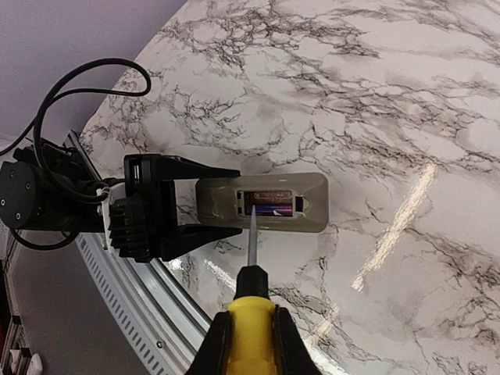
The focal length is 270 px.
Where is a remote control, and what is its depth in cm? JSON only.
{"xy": [312, 204], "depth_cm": 20.5}
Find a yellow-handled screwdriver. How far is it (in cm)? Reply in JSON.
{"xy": [251, 308], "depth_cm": 8.6}
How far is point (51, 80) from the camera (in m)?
0.526
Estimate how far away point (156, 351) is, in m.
0.295
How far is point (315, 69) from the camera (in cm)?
33.2
